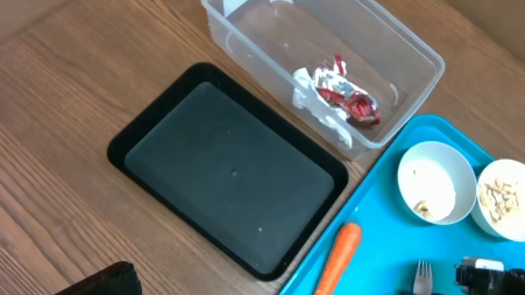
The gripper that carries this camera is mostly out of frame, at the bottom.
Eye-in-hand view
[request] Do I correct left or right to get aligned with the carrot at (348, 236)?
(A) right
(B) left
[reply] (A) right
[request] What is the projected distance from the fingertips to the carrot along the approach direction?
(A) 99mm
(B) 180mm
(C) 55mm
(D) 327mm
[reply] (D) 327mm
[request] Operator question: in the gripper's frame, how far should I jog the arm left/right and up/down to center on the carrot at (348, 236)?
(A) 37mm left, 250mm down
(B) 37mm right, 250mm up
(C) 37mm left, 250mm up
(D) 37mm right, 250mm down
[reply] (D) 37mm right, 250mm down
